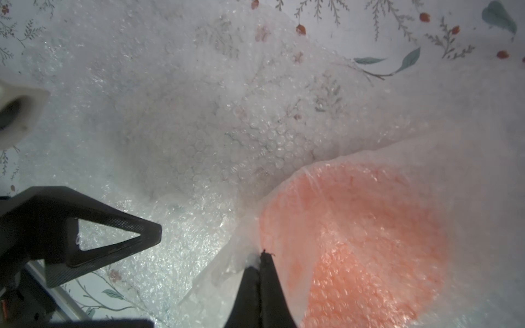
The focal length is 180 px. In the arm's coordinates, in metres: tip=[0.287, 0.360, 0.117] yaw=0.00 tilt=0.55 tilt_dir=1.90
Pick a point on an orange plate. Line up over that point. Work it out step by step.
Orange plate: at (369, 241)
Going straight down, the gripper lands at: (278, 219)
Offset right in the picture ≈ 0.084 m
Offset up in the picture ≈ -0.013 m
Picture right, in the arm's axes = (cos(yaw), sin(yaw)) = (cos(0.00), sin(0.00)) = (1.000, 0.000)
Picture up, in the arm's axes = (-sin(yaw), cos(yaw)) = (0.000, 1.000)
Move = offset right × picture right + offset up × picture up = 0.084 × (1.000, 0.000) + (-0.013) × (0.000, 1.000) = (0.084, -0.013) m
Target = tip + move = (0.287, 0.360) + (0.084, -0.013) = (0.371, 0.347) m
Length of the move = √(0.084² + (-0.013)²) = 0.085 m
Already lined up (within 0.02 m)? 0.085 ≥ 0.02, so no
